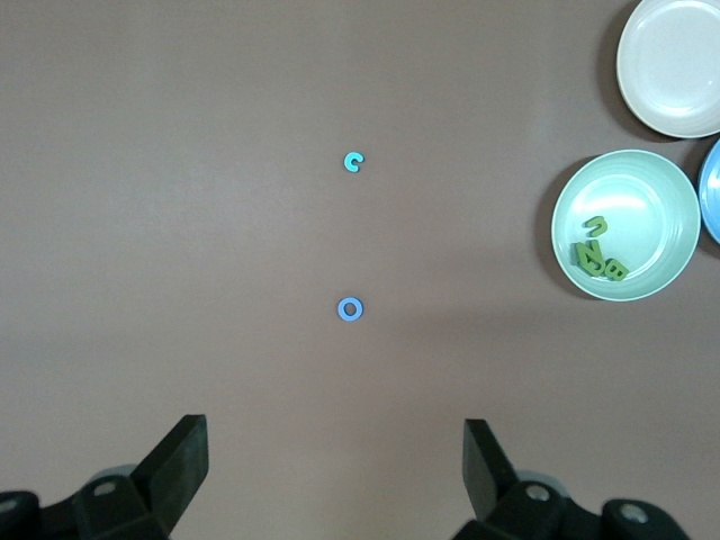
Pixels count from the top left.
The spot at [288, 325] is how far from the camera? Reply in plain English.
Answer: I'd say 60.2 centimetres.
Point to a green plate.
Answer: [664, 203]
